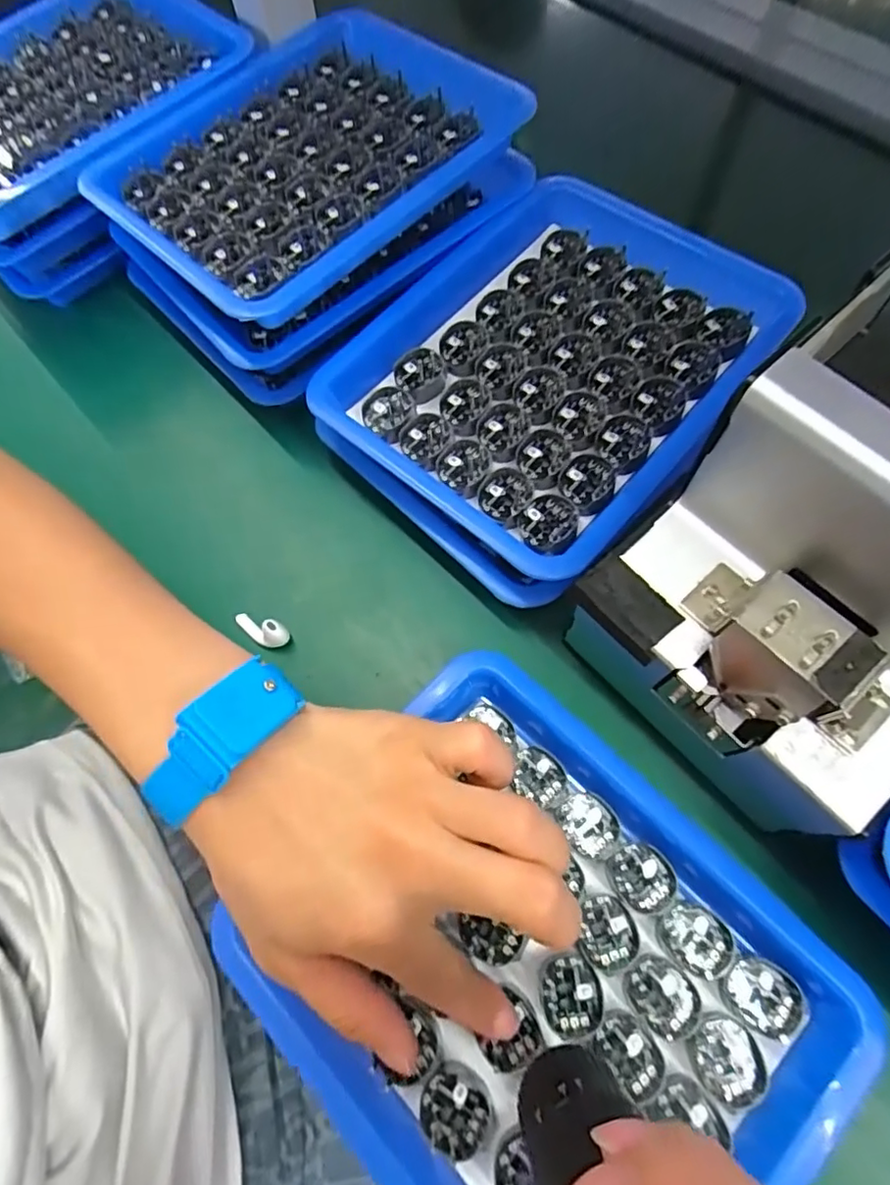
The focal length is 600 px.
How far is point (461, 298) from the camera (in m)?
0.295
